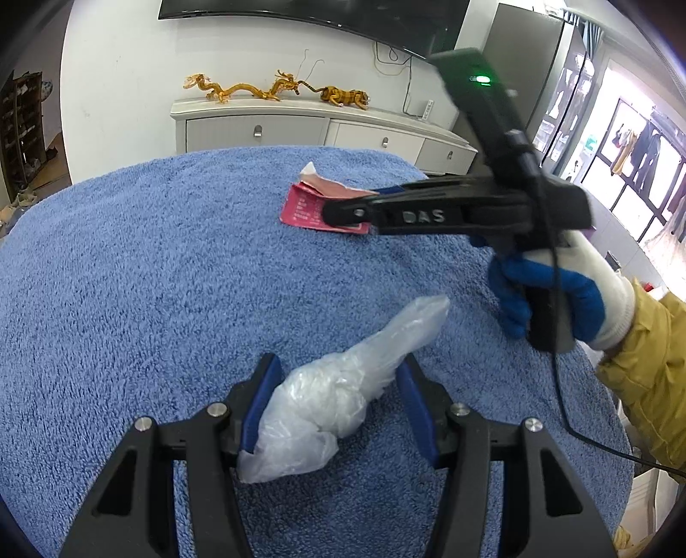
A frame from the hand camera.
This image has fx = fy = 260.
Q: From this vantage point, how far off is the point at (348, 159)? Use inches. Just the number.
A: 12.6
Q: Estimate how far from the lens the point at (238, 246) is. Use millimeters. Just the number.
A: 179
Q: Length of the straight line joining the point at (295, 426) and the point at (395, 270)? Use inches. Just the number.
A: 5.6
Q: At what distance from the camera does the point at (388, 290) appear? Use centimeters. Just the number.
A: 18.4
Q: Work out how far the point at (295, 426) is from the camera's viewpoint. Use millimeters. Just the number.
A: 87
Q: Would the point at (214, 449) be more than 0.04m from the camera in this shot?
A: Yes
